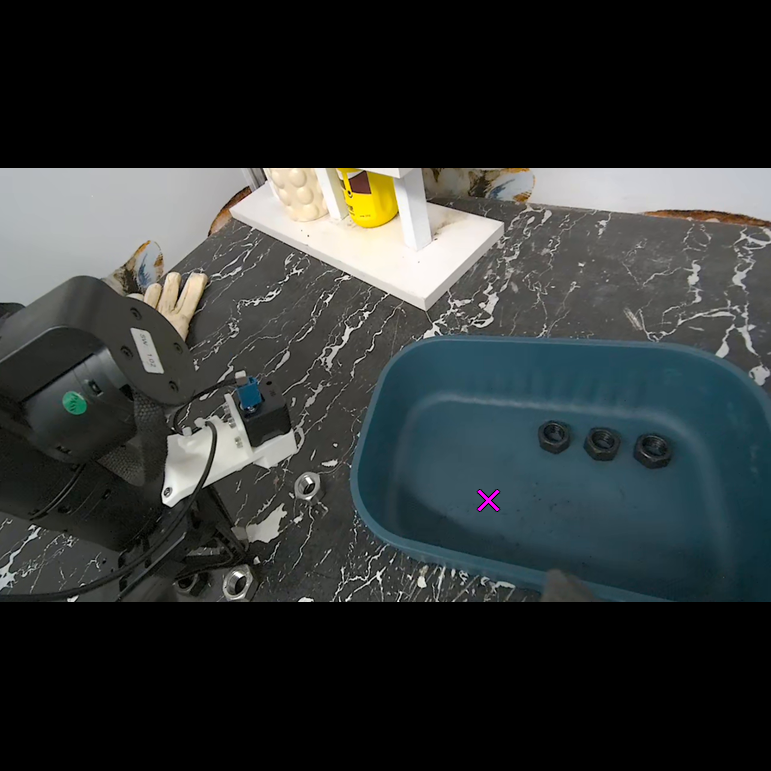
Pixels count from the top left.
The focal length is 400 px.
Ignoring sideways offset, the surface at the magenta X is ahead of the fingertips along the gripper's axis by 171 mm.
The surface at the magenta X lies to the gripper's right.
